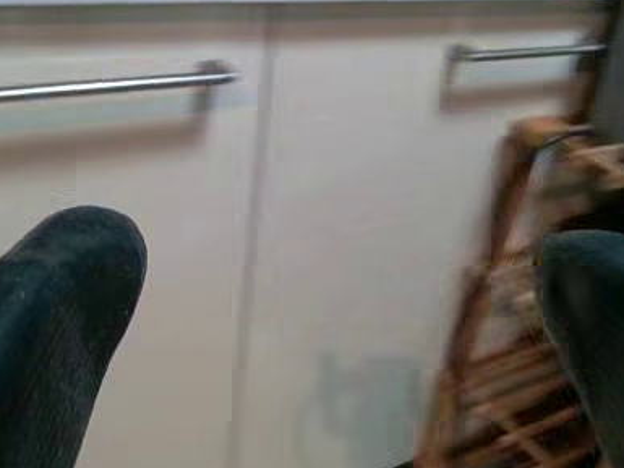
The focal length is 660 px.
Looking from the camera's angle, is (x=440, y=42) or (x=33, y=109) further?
(x=440, y=42)

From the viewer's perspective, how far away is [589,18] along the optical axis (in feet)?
2.257

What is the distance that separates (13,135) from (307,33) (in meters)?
0.235

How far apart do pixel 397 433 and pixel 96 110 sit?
0.691 metres

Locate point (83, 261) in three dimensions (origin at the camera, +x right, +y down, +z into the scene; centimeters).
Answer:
(-2.8, 0.3, 8.2)

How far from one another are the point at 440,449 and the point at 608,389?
35.84 inches

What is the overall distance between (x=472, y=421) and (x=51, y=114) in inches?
27.81

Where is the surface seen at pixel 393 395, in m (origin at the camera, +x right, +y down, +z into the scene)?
(0.107, 0.217, 0.910)

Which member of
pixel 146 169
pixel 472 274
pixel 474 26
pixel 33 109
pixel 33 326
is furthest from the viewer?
pixel 472 274

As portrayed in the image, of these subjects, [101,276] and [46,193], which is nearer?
[101,276]

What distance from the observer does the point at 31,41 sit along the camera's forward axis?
16.36 inches

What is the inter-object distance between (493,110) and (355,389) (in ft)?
1.267

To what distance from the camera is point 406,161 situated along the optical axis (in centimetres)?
66.5

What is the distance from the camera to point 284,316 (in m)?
0.698

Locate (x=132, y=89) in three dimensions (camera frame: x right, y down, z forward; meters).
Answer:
(-0.125, -0.099, 0.448)

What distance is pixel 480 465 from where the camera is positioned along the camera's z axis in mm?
936

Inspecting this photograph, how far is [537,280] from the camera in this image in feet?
0.349

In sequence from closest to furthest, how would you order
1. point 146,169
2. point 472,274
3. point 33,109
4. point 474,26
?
1. point 33,109
2. point 146,169
3. point 474,26
4. point 472,274

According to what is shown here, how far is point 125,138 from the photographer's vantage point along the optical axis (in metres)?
0.490

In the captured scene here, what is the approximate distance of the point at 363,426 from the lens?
36.15 inches

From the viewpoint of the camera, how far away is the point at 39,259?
3.01 inches

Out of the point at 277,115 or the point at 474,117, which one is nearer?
the point at 277,115

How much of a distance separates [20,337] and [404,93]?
0.578m
